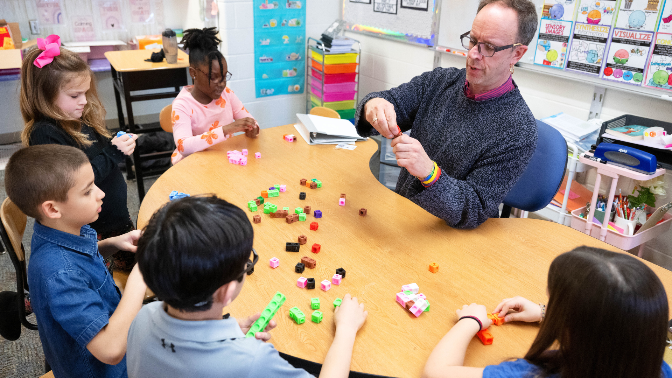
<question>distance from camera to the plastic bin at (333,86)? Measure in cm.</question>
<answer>333 cm</answer>
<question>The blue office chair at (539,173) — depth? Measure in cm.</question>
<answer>181 cm</answer>
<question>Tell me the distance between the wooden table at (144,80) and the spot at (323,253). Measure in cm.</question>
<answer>170 cm</answer>
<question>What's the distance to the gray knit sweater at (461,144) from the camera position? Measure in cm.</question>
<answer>165 cm</answer>
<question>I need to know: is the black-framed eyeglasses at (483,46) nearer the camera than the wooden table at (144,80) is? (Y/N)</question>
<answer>Y</answer>
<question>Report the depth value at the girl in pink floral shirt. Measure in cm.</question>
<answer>226 cm</answer>
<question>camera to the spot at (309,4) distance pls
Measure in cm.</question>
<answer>339 cm</answer>
